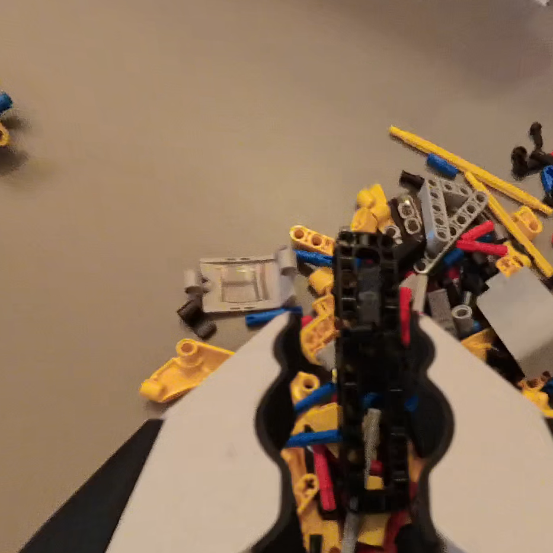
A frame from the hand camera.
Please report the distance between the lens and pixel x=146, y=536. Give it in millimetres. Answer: Roughly 69 mm
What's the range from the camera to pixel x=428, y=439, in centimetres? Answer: Roughly 9.7 cm
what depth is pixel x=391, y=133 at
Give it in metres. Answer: Roughly 0.240 m
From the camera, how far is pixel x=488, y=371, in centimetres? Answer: Roughly 9.8 cm
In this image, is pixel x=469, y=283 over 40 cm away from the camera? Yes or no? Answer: No
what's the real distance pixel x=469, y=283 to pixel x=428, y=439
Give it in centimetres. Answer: Roughly 10.6 cm
